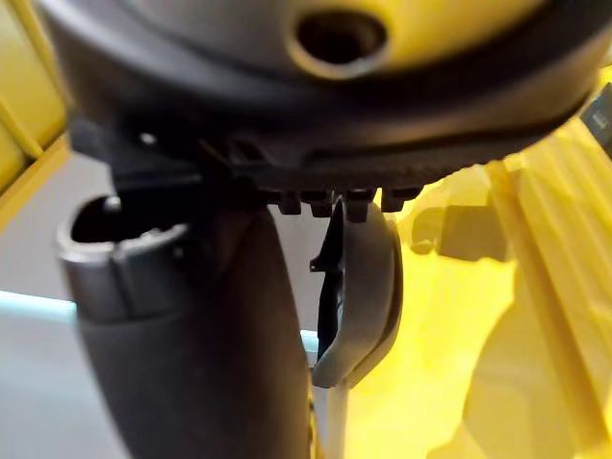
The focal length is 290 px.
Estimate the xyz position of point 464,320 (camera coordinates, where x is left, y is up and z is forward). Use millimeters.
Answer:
(-82, -48, 149)

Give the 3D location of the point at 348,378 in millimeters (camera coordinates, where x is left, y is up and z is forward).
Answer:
(-27, -93, 179)

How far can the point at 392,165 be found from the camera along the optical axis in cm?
6.1

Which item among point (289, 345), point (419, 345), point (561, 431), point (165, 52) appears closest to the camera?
point (165, 52)

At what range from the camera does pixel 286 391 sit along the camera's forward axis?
7.2cm

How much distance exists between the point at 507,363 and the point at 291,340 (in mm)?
115

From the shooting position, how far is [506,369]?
128 millimetres

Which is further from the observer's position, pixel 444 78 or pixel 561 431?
pixel 561 431

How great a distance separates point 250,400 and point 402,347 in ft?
0.40

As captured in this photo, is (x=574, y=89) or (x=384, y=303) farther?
(x=384, y=303)

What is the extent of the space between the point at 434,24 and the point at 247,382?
7.3 cm

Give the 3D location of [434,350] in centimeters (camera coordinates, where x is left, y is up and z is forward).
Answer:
(-6.7, -6.4, 15.0)

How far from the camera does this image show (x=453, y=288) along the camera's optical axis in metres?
0.16

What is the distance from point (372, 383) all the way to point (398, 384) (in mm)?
17

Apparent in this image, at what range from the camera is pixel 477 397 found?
129 millimetres

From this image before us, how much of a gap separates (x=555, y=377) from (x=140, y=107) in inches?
6.46

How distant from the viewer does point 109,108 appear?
0.05m

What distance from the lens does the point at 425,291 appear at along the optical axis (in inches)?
6.42

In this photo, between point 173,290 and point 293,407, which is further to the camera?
point 293,407

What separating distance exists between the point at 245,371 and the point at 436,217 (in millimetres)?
149

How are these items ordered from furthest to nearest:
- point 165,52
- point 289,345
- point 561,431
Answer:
point 561,431 > point 289,345 > point 165,52

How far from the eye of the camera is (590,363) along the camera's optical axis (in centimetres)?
10.5

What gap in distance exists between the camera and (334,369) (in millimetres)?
169
